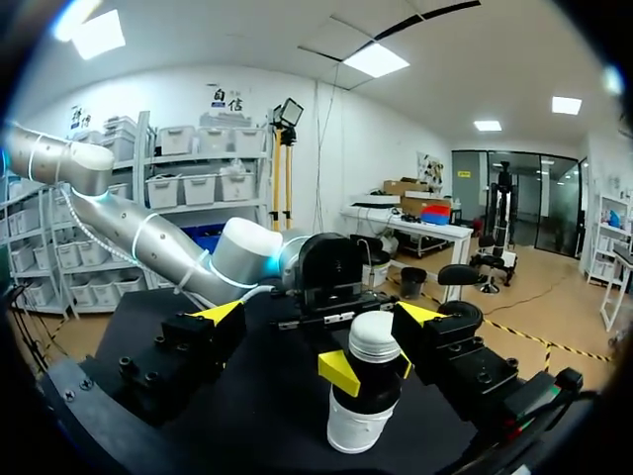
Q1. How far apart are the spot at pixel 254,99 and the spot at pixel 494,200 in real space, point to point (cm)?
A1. 332.9 centimetres

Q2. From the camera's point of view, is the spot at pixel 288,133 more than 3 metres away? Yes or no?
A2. no

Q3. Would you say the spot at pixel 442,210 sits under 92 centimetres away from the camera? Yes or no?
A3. no

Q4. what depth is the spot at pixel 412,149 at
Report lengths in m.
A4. 3.584 metres

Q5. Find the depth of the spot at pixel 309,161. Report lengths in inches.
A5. 96.9 inches

